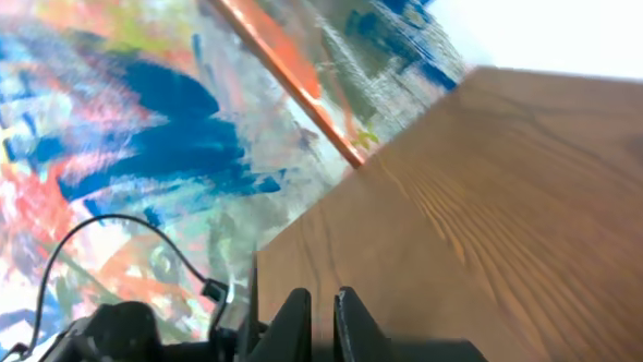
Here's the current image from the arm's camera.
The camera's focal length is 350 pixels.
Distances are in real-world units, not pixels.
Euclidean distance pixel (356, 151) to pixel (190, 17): 52cm
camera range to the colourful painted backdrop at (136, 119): 90cm
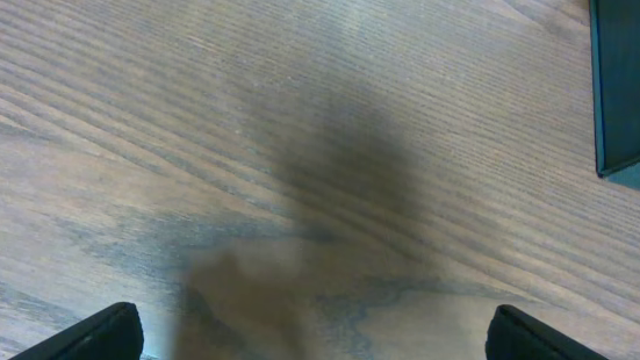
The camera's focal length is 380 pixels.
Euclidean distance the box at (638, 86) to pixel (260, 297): 24cm
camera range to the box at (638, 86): 22cm
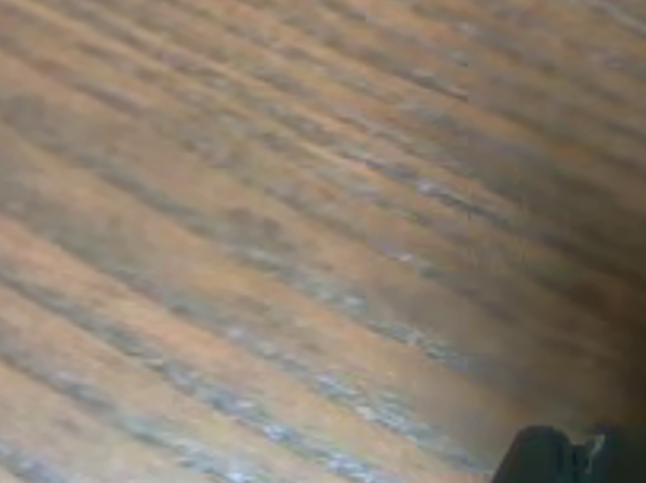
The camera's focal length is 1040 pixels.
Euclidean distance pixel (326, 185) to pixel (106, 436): 5cm
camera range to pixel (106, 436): 18cm
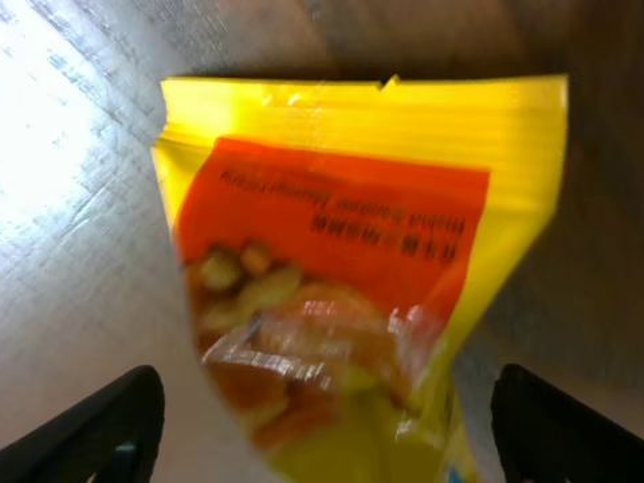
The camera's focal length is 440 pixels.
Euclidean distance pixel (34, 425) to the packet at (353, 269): 12cm
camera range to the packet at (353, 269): 6cm
